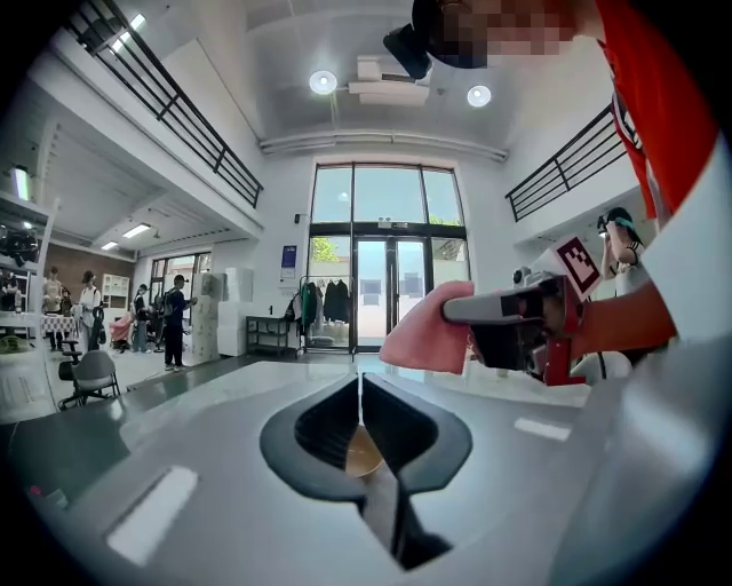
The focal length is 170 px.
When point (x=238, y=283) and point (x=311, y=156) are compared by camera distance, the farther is point (x=311, y=156).
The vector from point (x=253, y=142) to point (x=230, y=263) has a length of 2.93 metres.
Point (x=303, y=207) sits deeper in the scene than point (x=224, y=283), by 0.52 metres.
